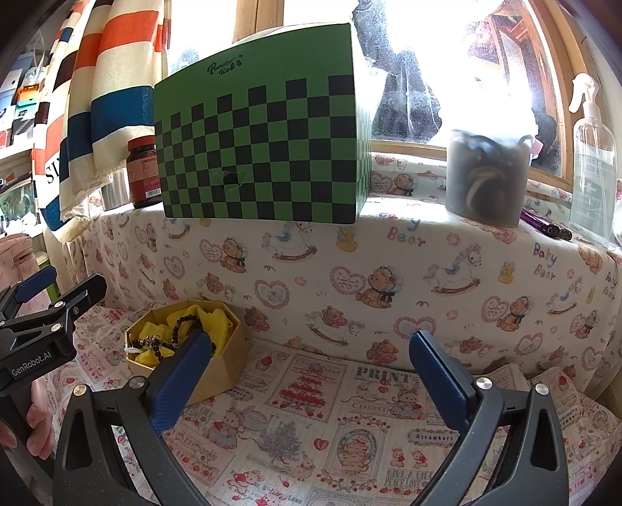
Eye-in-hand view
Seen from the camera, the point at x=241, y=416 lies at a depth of sixteen centimetres.
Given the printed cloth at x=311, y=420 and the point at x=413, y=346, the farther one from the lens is the printed cloth at x=311, y=420.
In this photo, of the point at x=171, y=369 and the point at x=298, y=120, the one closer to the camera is the point at x=171, y=369.
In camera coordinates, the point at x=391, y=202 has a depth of twenty centimetres.
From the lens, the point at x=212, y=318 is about twenty-four centimetres away.
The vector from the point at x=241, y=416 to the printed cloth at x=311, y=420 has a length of six centimetres.
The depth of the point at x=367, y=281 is eighteen centimetres.
